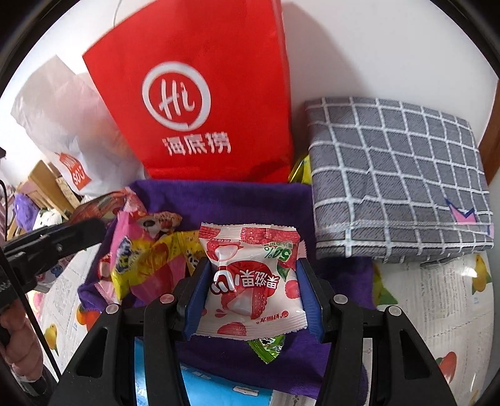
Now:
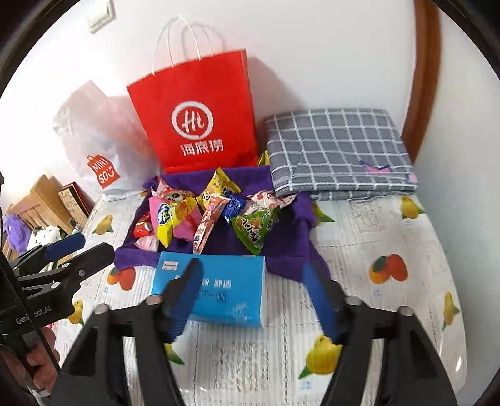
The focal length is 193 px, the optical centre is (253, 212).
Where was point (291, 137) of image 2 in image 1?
[351, 141]
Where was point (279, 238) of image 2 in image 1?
[308, 335]
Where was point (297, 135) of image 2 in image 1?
[359, 136]
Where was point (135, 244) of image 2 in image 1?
[97, 286]
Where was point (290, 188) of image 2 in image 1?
[346, 250]
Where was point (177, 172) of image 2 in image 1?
[164, 178]
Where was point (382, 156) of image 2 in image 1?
[466, 192]
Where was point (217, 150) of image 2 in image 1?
[220, 150]
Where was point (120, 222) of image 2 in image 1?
hidden
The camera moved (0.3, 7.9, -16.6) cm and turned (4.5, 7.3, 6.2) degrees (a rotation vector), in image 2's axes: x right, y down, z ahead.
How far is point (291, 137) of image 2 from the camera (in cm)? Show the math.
Same point in image 1: (351, 141)
Lens distortion: too large to triangulate
Depth ≈ 39.4 cm
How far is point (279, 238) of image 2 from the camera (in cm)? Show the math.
Same point in image 1: (308, 335)
Lens distortion: too large to triangulate
Depth ≈ 31.2 cm
